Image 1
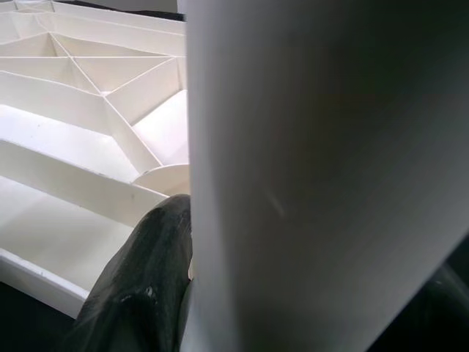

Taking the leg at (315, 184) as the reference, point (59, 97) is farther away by 184 mm.
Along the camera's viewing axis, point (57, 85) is 229 mm out.
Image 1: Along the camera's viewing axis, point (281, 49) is 43 mm out.
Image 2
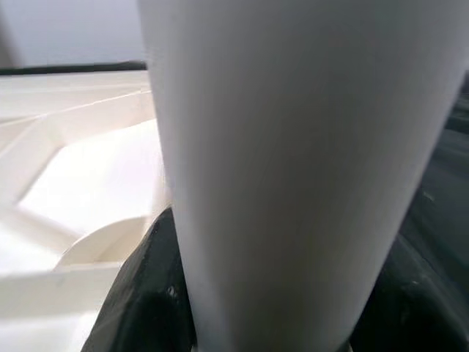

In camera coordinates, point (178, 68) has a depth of 47 mm.
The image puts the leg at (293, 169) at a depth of 49 mm.
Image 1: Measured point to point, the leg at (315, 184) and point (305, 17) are 24 mm apart.
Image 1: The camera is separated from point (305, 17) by 41 mm.
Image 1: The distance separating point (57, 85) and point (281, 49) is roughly 240 mm.
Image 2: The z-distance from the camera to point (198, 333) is 63 mm.
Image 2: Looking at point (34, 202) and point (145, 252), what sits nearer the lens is point (145, 252).
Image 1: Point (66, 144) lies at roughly 208 mm from the camera.
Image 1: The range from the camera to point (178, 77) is 289 mm.
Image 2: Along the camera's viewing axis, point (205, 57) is 44 mm out.
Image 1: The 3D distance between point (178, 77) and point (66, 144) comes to 126 mm.
